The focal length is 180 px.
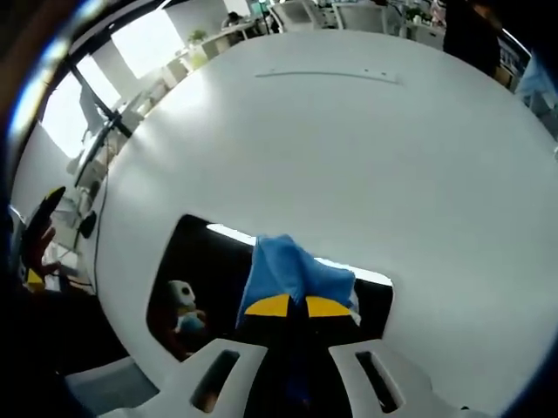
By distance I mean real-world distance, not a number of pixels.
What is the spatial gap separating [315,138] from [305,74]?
203 mm

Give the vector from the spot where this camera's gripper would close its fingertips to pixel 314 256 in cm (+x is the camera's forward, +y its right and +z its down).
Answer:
(2.1, 1.0, -1.9)

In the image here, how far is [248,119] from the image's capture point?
24.8 centimetres

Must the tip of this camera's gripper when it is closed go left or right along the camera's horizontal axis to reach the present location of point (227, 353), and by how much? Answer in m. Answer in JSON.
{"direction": "left", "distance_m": 0.035}

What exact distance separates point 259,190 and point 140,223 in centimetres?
20.5

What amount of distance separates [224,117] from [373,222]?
0.918 feet

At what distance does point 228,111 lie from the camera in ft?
0.908

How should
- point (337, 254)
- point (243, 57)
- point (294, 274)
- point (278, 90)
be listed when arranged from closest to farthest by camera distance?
point (294, 274) → point (337, 254) → point (278, 90) → point (243, 57)

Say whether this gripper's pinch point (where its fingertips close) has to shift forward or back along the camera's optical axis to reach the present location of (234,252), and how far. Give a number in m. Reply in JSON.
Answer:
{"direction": "forward", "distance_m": 0.032}

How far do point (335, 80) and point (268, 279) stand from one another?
1.068 ft

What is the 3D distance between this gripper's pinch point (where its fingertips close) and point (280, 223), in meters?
0.063

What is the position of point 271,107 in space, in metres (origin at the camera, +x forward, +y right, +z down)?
(0.250, -0.026, -0.163)

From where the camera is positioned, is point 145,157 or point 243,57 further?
point 243,57

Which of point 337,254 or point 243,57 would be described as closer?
point 337,254

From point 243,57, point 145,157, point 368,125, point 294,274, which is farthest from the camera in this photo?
point 243,57

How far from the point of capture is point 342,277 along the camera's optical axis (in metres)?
0.111

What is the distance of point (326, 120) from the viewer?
0.212m

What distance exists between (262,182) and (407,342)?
20.8cm

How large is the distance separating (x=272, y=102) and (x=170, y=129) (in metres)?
0.247

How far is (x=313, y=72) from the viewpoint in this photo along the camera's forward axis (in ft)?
0.930

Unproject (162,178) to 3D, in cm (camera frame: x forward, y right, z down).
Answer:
(24.4, -20.4, -5.6)

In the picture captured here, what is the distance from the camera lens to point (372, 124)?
7.64 inches

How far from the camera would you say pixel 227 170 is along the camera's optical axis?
211 millimetres

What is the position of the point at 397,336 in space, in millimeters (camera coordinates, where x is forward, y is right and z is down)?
(104, 87, 99)

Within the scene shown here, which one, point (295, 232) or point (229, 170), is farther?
point (229, 170)

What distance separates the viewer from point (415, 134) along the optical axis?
176mm

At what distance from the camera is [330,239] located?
5.96 inches
